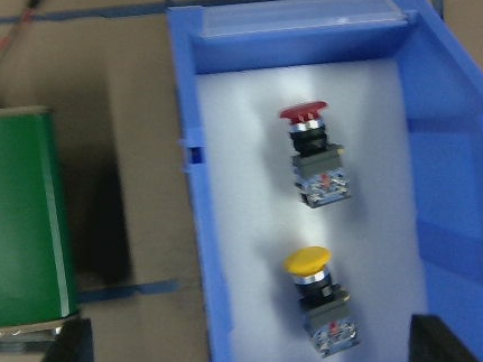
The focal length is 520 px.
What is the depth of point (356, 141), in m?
0.429
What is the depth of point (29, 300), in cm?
37.4
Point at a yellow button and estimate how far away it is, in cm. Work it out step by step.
Position in the image: (308, 260)
Opposite edges: (284, 261), (327, 261)
Size in the image = 327 - 284 = 43 px
Real size ~ 3.5 cm
Distance = focal length * real size / size in the image = 520 * 3.5 / 43 = 42.3 cm
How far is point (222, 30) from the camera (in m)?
0.383
